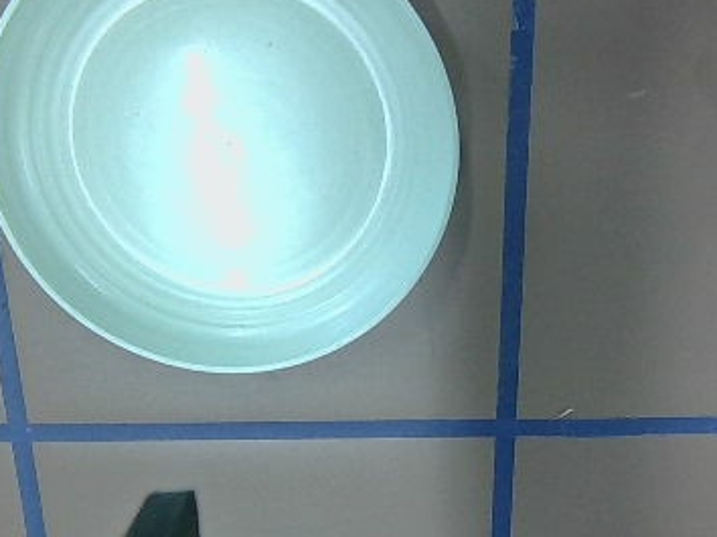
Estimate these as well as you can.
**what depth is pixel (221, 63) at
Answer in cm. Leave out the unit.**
40.1

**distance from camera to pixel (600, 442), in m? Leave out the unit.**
0.465

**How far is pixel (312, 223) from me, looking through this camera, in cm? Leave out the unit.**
42.2

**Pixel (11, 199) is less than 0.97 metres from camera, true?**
yes

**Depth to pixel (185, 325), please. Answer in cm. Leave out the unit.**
43.2

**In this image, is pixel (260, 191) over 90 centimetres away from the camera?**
no

